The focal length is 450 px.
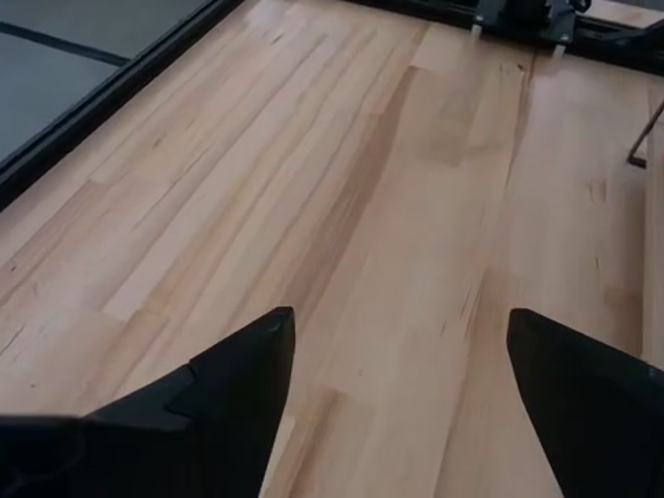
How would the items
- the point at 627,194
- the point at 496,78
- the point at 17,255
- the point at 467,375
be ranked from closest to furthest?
the point at 467,375 < the point at 17,255 < the point at 627,194 < the point at 496,78

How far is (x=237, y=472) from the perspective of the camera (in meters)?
0.073

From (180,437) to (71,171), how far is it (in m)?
0.426

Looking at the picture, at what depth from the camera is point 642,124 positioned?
0.471 meters

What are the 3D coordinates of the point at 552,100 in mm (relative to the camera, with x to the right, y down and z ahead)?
(252, -169, 493)

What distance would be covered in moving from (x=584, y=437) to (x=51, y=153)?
1.513 ft

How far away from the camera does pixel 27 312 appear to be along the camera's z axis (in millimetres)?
327

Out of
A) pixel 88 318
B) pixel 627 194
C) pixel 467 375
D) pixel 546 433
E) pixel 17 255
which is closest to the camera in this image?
pixel 546 433

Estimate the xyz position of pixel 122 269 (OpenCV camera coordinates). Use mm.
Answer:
(-157, 16, 350)

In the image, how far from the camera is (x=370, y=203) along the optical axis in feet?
1.295

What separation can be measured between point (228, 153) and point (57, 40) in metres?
2.233

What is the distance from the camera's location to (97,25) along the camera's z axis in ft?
7.347

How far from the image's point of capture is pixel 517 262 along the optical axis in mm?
357

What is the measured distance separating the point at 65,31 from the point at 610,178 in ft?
8.277

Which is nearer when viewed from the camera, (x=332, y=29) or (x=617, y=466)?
(x=617, y=466)

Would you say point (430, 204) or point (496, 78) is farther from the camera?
point (496, 78)

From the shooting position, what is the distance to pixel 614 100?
0.498 metres

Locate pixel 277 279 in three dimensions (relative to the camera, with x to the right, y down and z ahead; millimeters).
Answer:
(-40, 23, 346)

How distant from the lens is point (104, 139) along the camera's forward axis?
44.0 centimetres

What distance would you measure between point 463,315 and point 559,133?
258mm

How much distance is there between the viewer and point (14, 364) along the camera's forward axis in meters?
0.304

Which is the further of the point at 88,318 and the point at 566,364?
the point at 88,318

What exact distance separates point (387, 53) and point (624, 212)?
0.325 m
